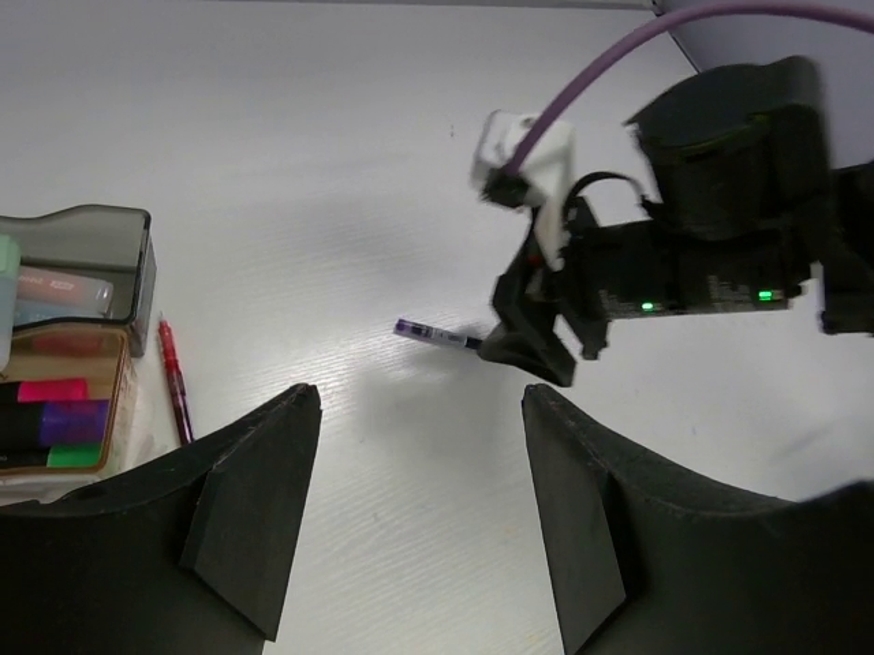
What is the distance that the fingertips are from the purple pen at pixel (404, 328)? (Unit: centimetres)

27.9 cm in a straight line.

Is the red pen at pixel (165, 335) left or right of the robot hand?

Left, judging by the image.

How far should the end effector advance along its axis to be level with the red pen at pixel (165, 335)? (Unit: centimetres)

14.6 cm or so.

